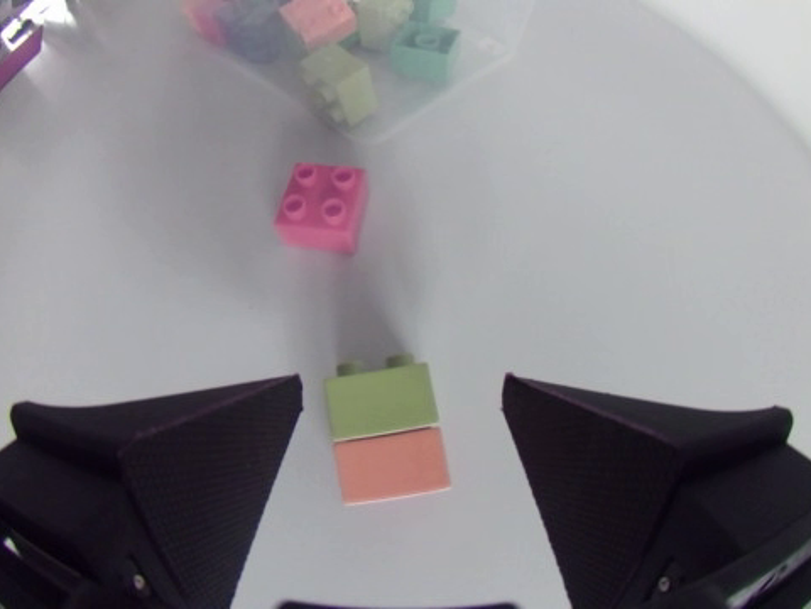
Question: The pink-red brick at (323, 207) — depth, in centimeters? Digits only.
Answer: 14.2

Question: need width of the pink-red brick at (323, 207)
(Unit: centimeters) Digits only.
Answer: 3.3

